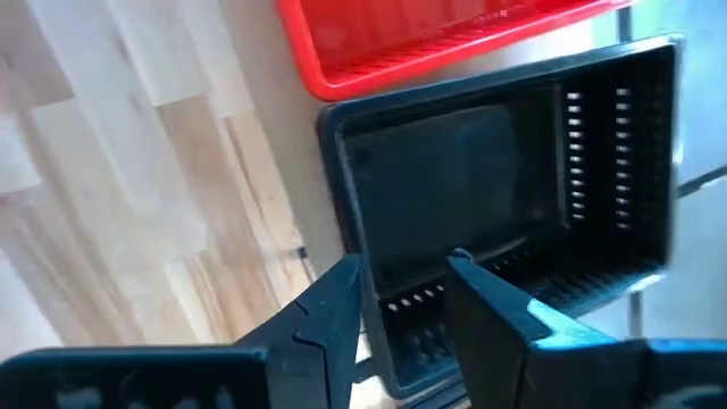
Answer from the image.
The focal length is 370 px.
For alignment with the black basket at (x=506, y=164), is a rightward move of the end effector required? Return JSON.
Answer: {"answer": true}
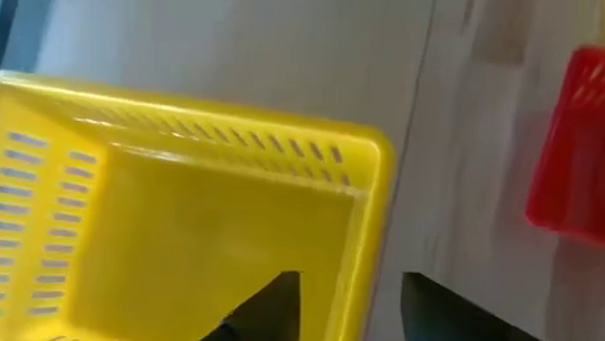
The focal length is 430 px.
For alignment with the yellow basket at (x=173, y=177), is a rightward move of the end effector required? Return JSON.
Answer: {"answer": false}
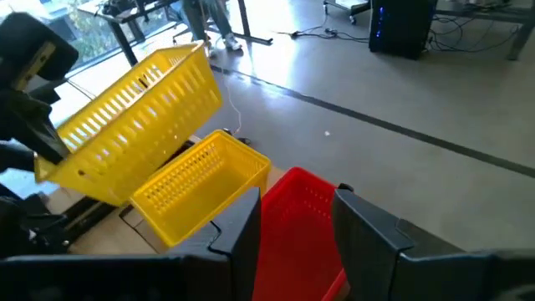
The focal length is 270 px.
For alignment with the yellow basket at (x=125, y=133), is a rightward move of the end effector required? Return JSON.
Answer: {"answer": false}
